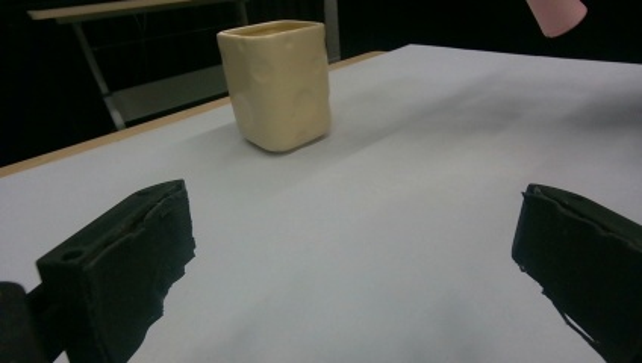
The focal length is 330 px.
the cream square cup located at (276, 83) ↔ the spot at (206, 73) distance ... 174 cm
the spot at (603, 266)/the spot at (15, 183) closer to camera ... The spot at (603, 266)
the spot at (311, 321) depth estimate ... 17 cm
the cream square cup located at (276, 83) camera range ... 29 cm
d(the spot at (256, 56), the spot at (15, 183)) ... 28 cm
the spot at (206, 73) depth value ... 184 cm
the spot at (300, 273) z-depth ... 20 cm
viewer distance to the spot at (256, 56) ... 28 cm
